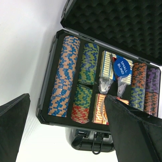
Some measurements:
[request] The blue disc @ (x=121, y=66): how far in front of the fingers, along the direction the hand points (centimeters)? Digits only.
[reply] 14.8
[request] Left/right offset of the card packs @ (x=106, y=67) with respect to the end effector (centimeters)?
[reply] 9.7 to the right
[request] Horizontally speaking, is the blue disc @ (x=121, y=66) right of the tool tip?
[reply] yes
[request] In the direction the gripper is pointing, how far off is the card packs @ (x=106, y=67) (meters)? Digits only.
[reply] 0.148
